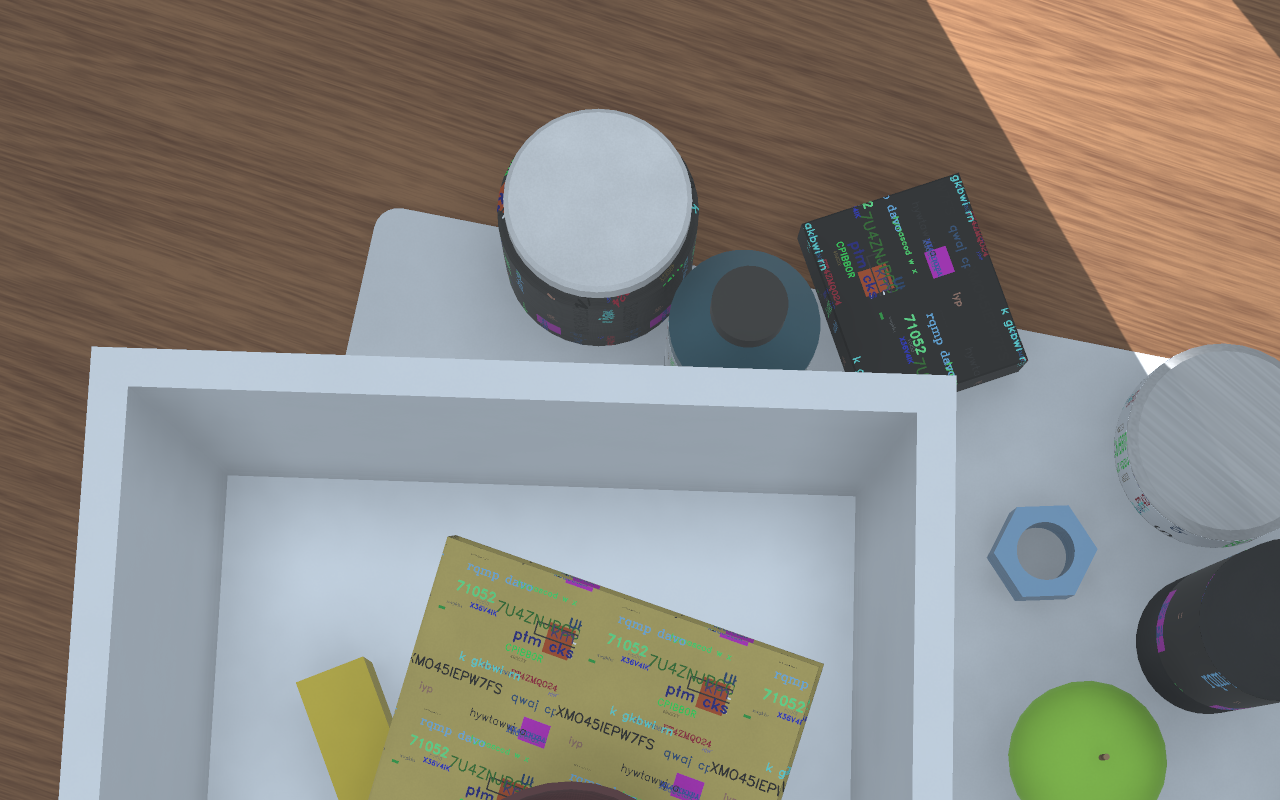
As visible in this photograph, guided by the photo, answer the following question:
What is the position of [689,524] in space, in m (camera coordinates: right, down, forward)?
(0.021, 0.054, 1.044)

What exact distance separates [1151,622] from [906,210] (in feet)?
0.670

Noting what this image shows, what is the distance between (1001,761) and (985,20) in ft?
1.088

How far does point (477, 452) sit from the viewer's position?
37.66 inches

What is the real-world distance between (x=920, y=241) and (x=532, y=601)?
23.9 cm

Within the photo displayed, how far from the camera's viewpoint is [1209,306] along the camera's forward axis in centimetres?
106.7

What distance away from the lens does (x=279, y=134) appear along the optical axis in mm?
1077

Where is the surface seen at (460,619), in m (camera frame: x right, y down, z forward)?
(-0.071, 0.087, 0.958)

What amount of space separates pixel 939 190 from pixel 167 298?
1.123ft

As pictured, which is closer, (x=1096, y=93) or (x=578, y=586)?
(x=578, y=586)

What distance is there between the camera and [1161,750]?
98.6 centimetres

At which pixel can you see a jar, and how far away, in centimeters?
[597, 226], 96.5 centimeters

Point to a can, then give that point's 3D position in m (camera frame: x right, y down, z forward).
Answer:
[1205,446], at (0.239, 0.020, 1.020)

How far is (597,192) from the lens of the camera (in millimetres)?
967

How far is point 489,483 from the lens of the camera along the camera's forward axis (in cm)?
104.4

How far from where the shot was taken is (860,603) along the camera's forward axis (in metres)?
1.009

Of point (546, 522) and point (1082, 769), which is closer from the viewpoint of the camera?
point (1082, 769)

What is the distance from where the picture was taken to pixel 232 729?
102.7cm

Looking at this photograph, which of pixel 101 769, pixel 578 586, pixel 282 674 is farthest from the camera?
pixel 282 674
